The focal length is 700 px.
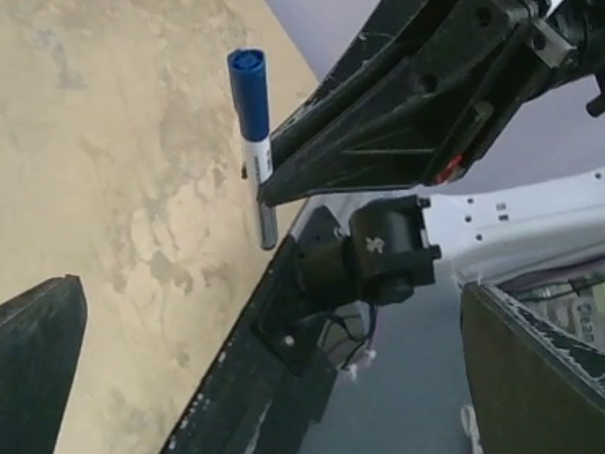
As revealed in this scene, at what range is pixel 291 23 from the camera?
0.868 m

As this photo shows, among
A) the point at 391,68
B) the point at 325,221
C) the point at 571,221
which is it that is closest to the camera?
the point at 391,68

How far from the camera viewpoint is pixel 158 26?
0.663 meters

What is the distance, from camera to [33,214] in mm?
489

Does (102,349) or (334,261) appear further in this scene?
(334,261)

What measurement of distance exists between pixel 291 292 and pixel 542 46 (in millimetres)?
449

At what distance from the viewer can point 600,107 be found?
0.370 m

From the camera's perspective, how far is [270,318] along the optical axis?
642 millimetres

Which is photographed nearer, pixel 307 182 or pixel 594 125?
pixel 307 182

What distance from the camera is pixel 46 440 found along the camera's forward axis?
12.9 centimetres

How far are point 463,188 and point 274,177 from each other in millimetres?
691

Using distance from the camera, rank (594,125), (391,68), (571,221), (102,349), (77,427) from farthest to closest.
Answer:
(594,125)
(571,221)
(102,349)
(77,427)
(391,68)

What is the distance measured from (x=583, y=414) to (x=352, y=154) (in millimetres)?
212

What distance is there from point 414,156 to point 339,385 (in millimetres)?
435

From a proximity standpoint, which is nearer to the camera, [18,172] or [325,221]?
[18,172]

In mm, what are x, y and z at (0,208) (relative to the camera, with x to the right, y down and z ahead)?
(-204, -13, 471)

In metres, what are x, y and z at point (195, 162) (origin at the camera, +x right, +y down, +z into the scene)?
(-0.099, -0.060, 0.644)

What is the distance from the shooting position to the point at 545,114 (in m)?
0.837

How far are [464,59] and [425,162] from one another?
6.2 cm

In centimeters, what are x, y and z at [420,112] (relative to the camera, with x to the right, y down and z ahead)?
(4.9, -4.7, 28.3)

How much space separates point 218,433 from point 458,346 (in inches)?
17.88

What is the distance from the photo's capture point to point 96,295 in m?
0.510

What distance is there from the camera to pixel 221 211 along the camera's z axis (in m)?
0.651
